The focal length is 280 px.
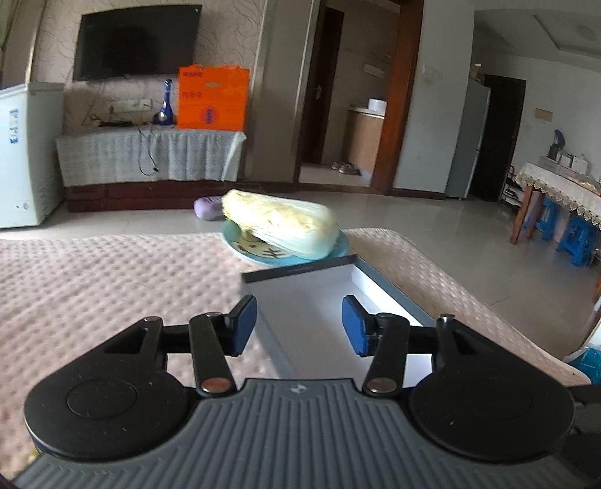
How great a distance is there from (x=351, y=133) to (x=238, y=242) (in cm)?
329.8

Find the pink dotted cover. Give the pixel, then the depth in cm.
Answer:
[94,278], 31.3 cm

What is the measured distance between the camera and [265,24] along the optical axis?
1603mm

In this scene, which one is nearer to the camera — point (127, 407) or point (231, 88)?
point (127, 407)

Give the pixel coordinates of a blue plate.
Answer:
(258,252)

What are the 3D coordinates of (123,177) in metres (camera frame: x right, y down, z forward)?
(-1.076, -0.354, 1.442)

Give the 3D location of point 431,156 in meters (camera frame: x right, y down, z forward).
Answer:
(1.395, -0.838, 2.641)

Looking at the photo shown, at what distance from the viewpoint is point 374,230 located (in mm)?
595

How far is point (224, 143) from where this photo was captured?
155.5 cm

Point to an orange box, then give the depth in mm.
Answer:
(212, 99), 1420 mm

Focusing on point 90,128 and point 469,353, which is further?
point 90,128

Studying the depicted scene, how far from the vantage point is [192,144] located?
1499mm

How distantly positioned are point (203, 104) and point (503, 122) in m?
4.03

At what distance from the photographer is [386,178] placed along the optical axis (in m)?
2.62

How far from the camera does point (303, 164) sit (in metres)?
3.25

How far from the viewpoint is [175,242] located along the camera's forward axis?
0.44 m

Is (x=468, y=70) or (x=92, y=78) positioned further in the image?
(x=468, y=70)

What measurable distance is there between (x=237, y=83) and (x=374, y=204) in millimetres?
1578

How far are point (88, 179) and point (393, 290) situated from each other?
1815mm

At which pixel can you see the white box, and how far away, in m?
(312,301), 0.354 m

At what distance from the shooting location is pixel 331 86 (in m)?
3.14
